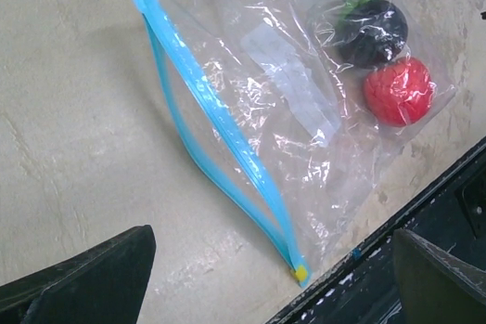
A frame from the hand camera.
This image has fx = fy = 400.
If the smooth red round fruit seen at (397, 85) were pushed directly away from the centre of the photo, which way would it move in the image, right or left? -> right
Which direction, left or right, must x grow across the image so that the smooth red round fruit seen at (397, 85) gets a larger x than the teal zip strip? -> right
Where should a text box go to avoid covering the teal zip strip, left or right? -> right
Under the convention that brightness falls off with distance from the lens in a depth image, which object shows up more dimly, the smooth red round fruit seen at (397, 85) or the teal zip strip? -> the smooth red round fruit
